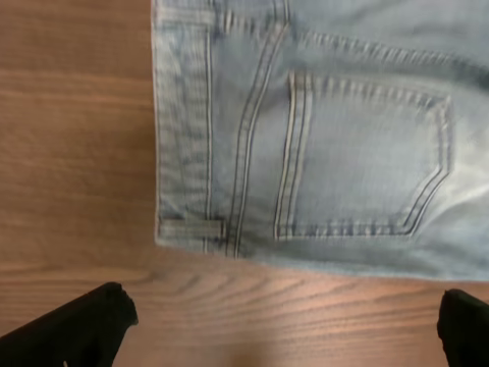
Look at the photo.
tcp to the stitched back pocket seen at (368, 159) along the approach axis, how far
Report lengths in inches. Approx. 7.1 inches.
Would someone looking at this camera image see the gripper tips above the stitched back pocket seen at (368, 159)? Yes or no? No.
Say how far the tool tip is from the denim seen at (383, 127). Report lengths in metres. Approx. 0.201 metres.
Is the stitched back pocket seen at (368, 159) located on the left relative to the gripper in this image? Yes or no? No.
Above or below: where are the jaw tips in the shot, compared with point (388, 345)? Above.
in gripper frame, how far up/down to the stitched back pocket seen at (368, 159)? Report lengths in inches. Down by 1.1 inches.
